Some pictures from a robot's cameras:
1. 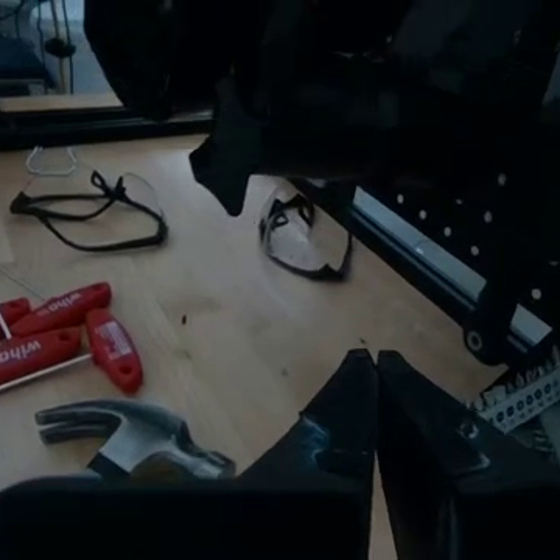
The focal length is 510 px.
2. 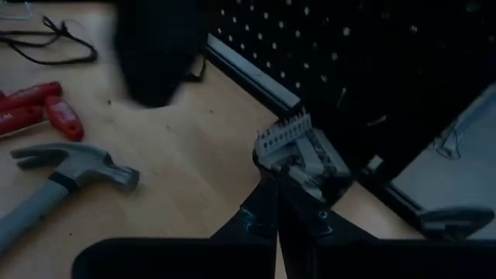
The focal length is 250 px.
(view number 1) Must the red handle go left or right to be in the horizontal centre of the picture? right
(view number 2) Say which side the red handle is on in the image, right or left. left
